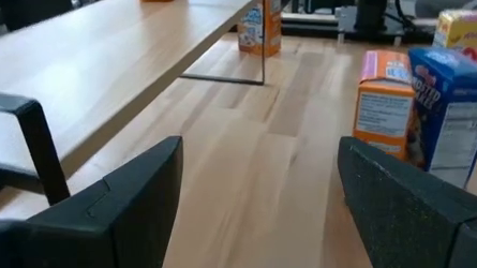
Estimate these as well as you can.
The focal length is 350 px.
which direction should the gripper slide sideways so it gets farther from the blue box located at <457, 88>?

left

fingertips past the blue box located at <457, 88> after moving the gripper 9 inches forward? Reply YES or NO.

YES

